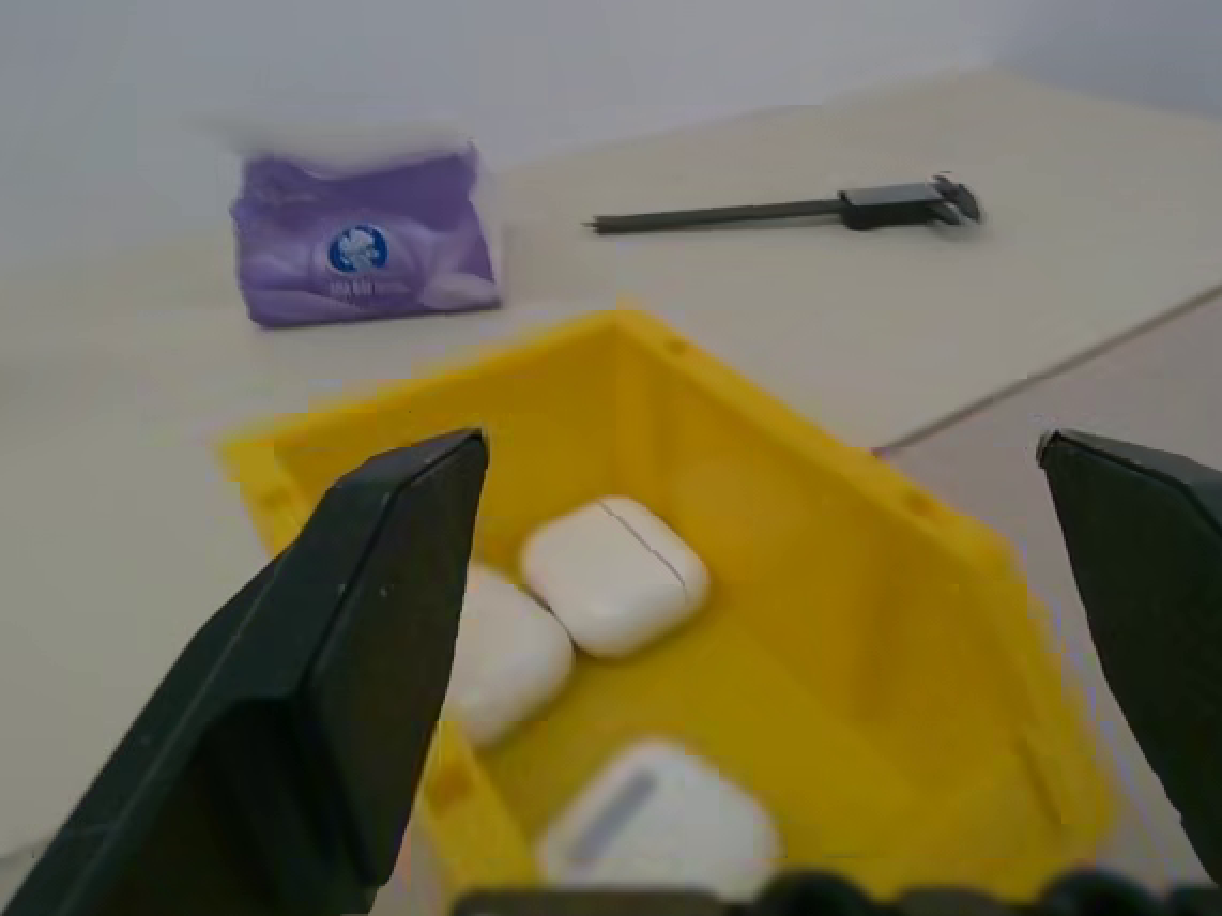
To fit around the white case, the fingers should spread 4.1 centimetres.
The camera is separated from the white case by 23.2 centimetres.
